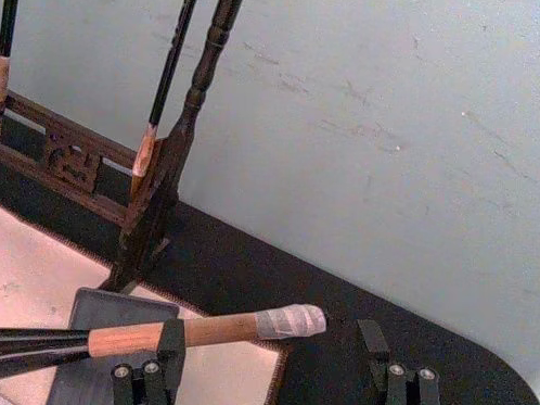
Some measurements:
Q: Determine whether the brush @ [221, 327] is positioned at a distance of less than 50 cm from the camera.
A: Yes
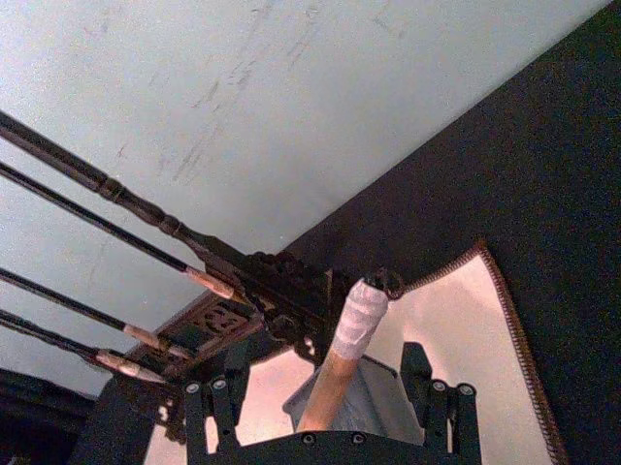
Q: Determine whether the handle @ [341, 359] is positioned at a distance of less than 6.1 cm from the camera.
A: No
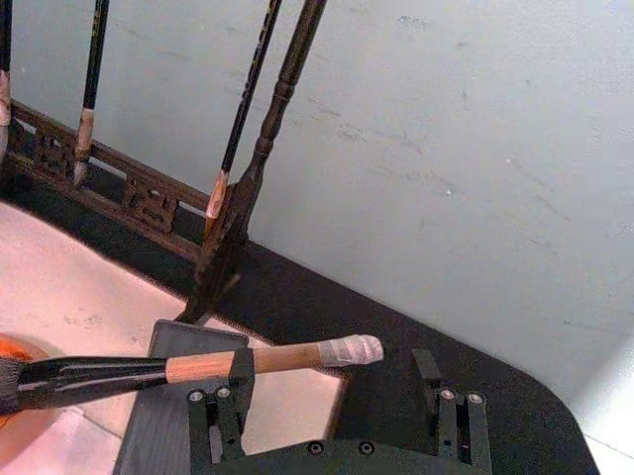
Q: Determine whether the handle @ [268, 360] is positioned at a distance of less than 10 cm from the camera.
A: No
